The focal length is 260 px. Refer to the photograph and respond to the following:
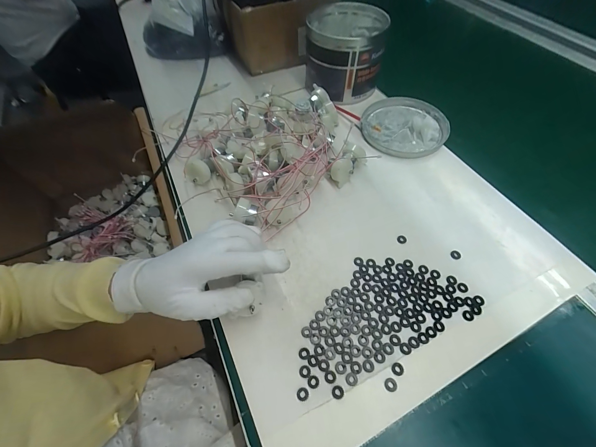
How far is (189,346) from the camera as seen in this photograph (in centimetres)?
39.8

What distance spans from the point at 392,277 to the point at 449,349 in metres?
0.082

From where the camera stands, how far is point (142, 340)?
0.375 m

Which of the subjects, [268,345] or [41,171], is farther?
[41,171]

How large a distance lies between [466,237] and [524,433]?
0.600 feet

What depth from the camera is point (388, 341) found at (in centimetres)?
25.3

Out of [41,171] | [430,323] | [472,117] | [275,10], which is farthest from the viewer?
[472,117]

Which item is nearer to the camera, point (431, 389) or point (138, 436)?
point (431, 389)

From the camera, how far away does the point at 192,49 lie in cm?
53.3

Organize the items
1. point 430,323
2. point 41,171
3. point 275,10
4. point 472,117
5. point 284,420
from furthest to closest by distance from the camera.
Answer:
point 472,117, point 41,171, point 275,10, point 430,323, point 284,420

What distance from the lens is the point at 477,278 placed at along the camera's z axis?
0.284 m

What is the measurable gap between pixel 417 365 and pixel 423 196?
0.668 feet

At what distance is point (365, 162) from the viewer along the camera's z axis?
37.5 centimetres

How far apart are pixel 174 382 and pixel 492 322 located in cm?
38.0

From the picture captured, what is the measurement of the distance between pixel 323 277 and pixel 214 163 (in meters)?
0.210

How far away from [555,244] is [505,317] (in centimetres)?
12.4

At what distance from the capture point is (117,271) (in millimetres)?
270

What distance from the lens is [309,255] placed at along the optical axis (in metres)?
0.304

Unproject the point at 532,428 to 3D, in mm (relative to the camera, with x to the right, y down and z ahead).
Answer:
(195, 170, 218)

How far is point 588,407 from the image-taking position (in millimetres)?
226

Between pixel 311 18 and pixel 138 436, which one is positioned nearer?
pixel 138 436

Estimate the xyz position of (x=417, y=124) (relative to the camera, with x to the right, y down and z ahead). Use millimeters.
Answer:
(187, -155, 411)

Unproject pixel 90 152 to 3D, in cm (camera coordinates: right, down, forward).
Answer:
(-46.9, -16.0, 59.3)
